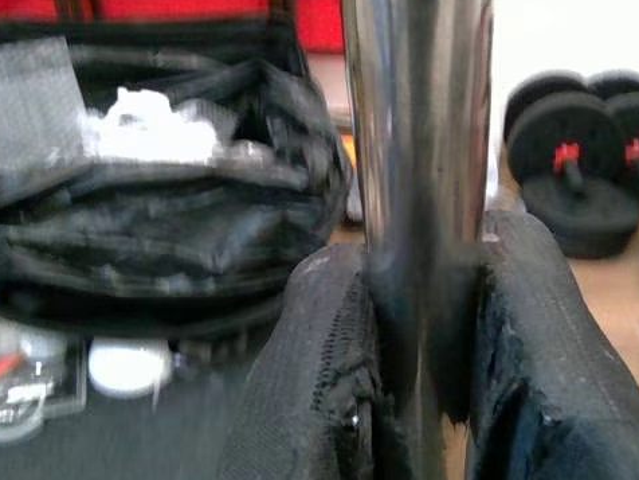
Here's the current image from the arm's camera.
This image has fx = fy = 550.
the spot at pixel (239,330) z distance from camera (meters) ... 0.648
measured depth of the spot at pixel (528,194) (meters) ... 0.913
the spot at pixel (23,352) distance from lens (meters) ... 0.640
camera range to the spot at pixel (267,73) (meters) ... 0.741
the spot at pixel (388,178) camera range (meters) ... 0.069
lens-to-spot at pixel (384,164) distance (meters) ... 0.069
